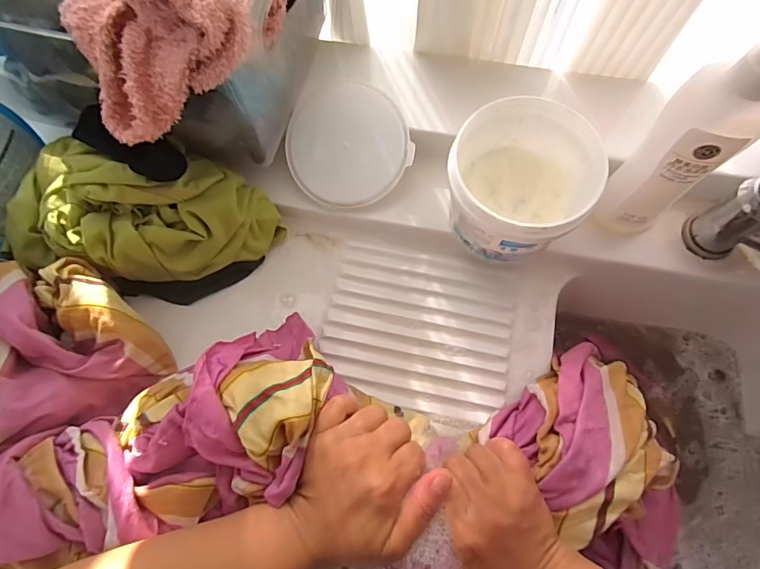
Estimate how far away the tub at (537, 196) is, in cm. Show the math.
Endpoints: (516, 95), (516, 261)
Physical span ~ 15.0 cm
Span in the image = 261 - 95 = 166 px
Focal length ~ 450 px
Depth = focal length * physical span / span in the image = 450 * 15.0 / 166 = 40.7 cm
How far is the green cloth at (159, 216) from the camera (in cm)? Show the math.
Endpoints: (10, 200), (285, 232)
Physical span ~ 25.2 cm
Span in the image = sqrt((285 - 10)**2 + (232 - 200)**2) = 277 px
Depth = focal length * physical span / span in the image = 450 * 25.2 / 277 = 40.9 cm
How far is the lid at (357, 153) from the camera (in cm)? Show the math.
Endpoints: (284, 145), (415, 145)
Physical span ~ 13.2 cm
Span in the image = 415 - 284 = 131 px
Depth = focal length * physical span / span in the image = 450 * 13.2 / 131 = 45.3 cm
